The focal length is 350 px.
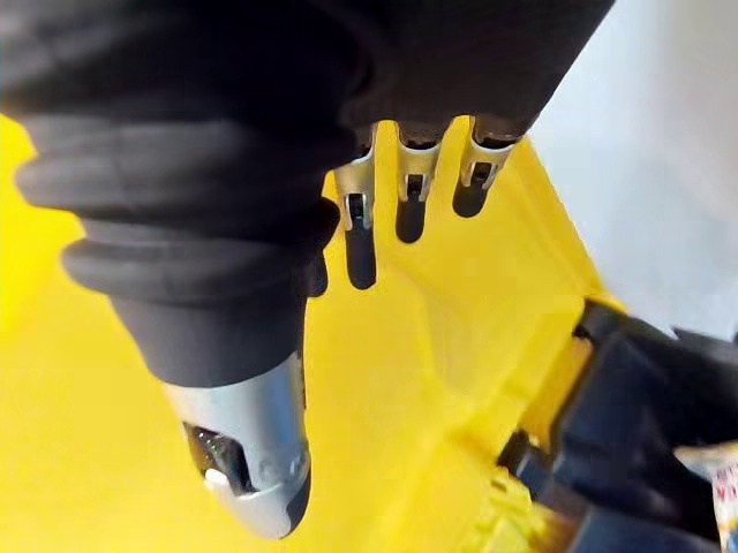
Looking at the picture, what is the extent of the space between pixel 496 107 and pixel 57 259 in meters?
0.18

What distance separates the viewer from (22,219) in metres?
0.15

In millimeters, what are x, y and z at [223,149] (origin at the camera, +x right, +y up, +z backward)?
(-17, 17, -42)

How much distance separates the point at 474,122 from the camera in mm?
116

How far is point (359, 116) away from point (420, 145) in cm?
7.0

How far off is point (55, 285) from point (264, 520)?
14.7cm

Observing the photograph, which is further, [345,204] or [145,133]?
[345,204]

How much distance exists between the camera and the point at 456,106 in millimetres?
83

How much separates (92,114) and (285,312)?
38mm

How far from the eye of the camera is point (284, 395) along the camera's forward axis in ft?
0.23

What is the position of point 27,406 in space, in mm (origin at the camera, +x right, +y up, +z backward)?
(-147, -51, -151)

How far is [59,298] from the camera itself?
0.15m

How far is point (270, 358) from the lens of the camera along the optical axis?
0.06 meters

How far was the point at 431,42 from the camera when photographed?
0.06 meters

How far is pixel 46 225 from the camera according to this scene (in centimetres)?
15.0

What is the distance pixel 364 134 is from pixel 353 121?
33 mm

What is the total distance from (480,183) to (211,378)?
13.2 centimetres

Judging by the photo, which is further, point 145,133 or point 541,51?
point 541,51

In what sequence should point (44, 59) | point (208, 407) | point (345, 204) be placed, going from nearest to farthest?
point (44, 59)
point (208, 407)
point (345, 204)

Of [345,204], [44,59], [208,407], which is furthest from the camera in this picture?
[345,204]

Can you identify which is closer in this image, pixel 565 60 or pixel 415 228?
pixel 565 60

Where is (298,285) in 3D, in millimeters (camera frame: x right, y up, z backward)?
(-11, 1, -63)

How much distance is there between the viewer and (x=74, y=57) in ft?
0.12
